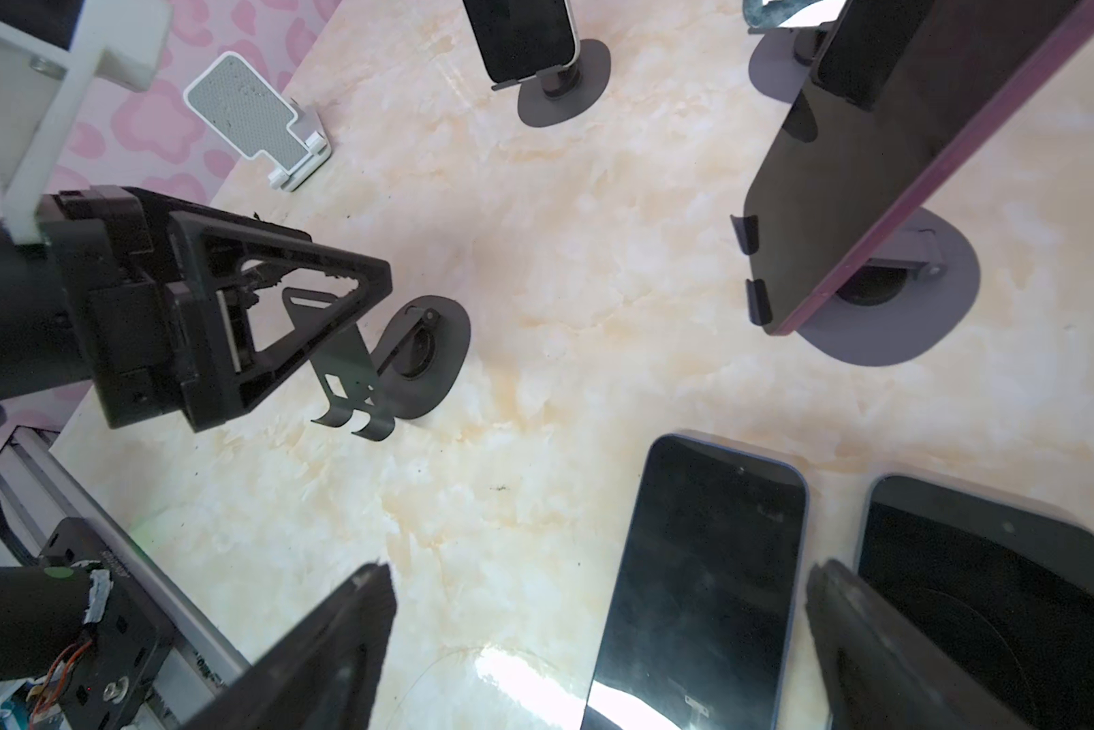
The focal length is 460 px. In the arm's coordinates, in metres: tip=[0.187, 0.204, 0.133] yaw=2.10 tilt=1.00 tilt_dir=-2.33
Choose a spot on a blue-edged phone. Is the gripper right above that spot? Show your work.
Blue-edged phone: pixel (702, 575)
Spot straight below the gripper: (703, 581)
Gap right in the picture ≈ 0.000 m
Gap up in the picture ≈ 0.001 m
Picture right, in the arm's axes = (cos(yaw), sin(yaw)) = (cos(2.10), sin(2.10)) = (-0.505, 0.863)
Picture up, in the arm's axes = (-sin(yaw), cos(yaw)) = (-0.863, -0.505)
Move = gap right × picture right + gap up × picture up = 0.000 × (-0.505, 0.863) + 0.001 × (-0.863, -0.505) = (-0.001, -0.001) m
New position = tip + move = (0.187, 0.204) + (-0.001, -0.001) = (0.186, 0.203) m
Distance to move = √((-0.001)² + (-0.001)²) = 0.001 m
Lined up (within 0.02 m)? 0.001 < 0.02, so yes
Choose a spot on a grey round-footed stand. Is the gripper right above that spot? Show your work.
Grey round-footed stand: pixel (937, 321)
Spot straight below the gripper: (703, 581)
Gap right in the picture ≈ 0.113 m
Gap up in the picture ≈ 0.095 m
Picture right, in the arm's axes = (cos(yaw), sin(yaw)) = (cos(2.10), sin(2.10)) = (-0.505, 0.863)
Picture up, in the arm's axes = (-sin(yaw), cos(yaw)) = (-0.863, -0.505)
Move = gap right × picture right + gap up × picture up = 0.113 × (-0.505, 0.863) + 0.095 × (-0.863, -0.505) = (-0.139, 0.050) m
New position = tip + move = (0.187, 0.204) + (-0.139, 0.050) = (0.048, 0.254) m
Distance to move = √((-0.139)² + 0.050²) = 0.148 m
Lined up (within 0.02 m)? 0.148 ≥ 0.02, so no
